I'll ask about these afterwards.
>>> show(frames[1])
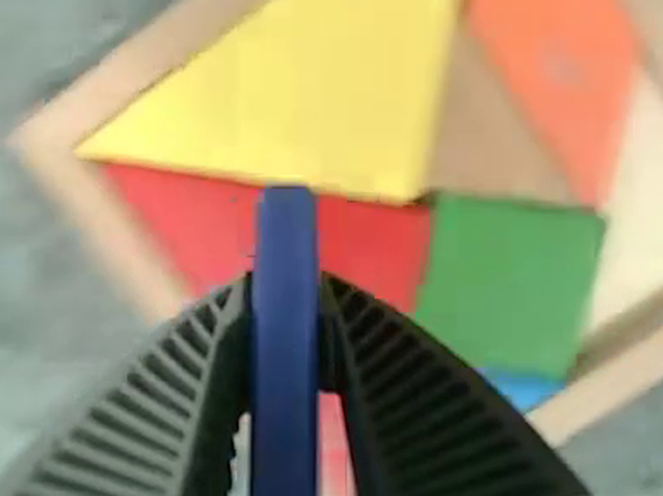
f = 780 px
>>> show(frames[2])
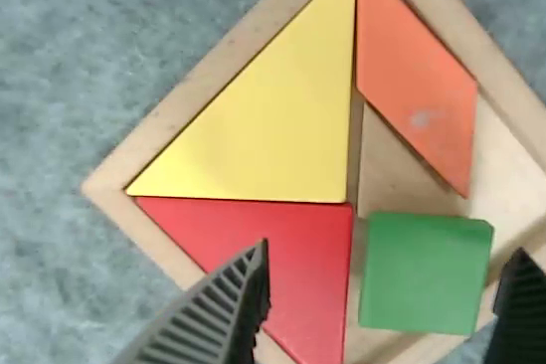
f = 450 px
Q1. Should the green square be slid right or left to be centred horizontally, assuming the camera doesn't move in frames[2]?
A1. left

